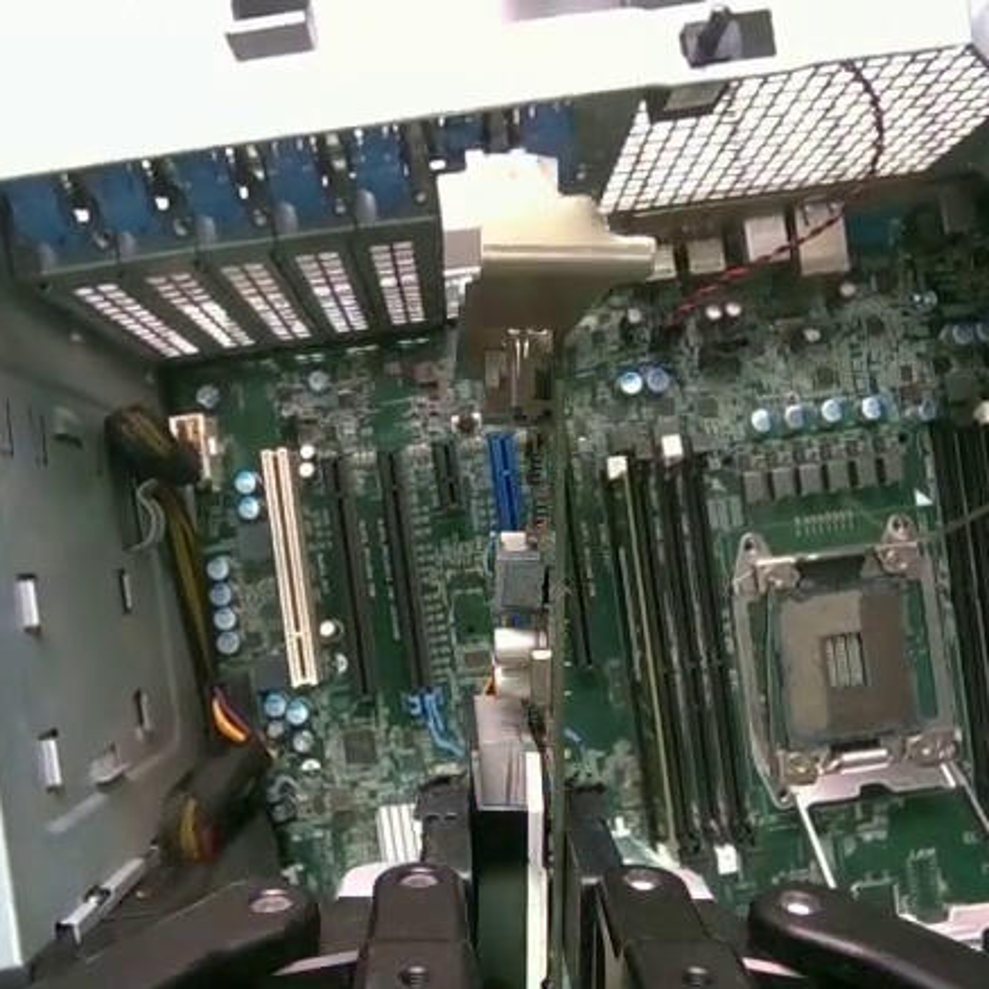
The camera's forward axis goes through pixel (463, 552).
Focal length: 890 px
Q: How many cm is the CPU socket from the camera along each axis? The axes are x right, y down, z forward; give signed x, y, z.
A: 13.9, 2.7, 32.7
